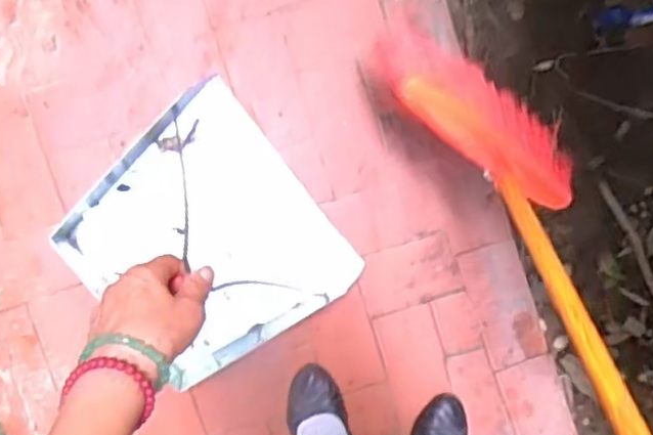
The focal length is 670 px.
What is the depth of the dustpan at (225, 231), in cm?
96.9
